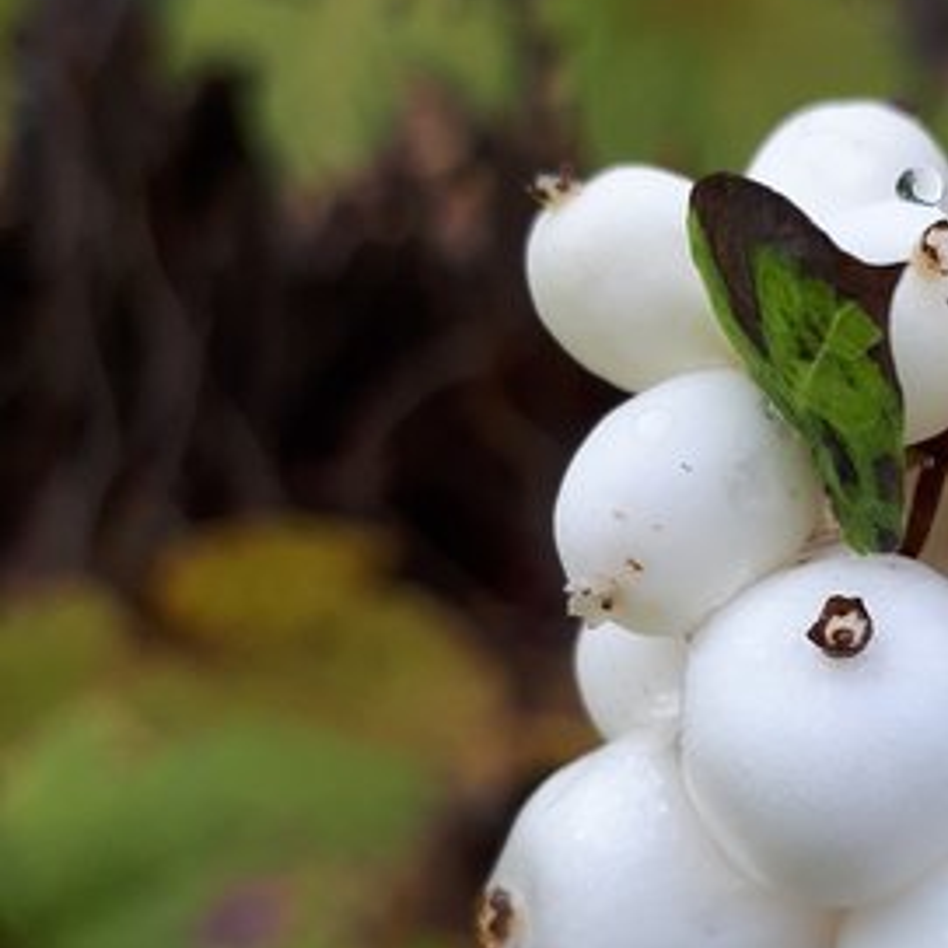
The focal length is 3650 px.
how long is the small green leaf among berries
Tell me briefly. -> 1.5 cm or so.
